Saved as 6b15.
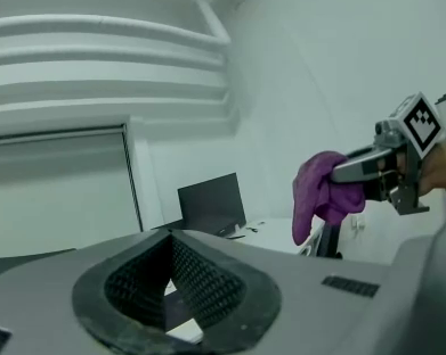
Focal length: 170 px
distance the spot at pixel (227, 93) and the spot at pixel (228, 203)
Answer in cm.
109.5 cm

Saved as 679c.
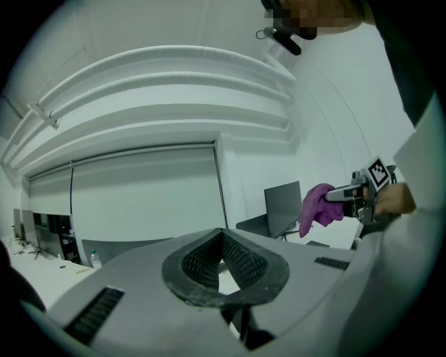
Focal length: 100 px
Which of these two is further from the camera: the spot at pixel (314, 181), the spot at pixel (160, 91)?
the spot at pixel (314, 181)

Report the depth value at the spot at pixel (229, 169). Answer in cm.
86.7 cm

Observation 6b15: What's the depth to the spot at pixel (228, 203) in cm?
129.3 cm

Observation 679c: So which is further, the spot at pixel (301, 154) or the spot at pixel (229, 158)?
the spot at pixel (301, 154)

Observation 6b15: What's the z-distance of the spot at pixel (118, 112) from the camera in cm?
94.5 cm

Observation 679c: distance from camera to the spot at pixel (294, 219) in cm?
79.8 cm

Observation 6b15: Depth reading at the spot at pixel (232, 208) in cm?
132.4 cm

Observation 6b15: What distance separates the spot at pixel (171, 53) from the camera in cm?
86.8 cm

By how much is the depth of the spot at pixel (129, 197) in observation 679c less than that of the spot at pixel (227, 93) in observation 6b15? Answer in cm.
90.7 cm

